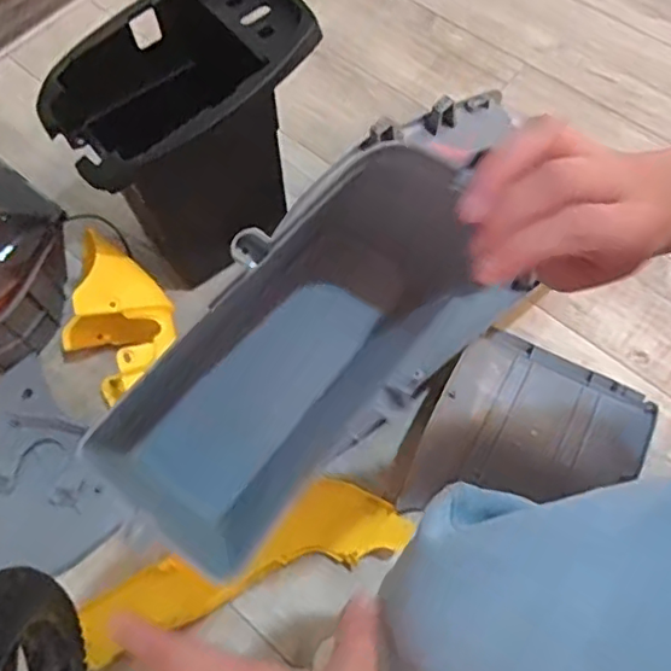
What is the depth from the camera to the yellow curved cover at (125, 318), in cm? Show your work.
Edges: (83, 243), (177, 335)
Real span parallel to the image plane ≈ 18.3 cm
Span in pixels = √((177 - 83)² + (335 - 243)²) = 132 px
Focal length ≈ 680 px
Distance from the camera = focal length · real span / span in pixels = 680 · 18.3 / 132 = 94.3 cm
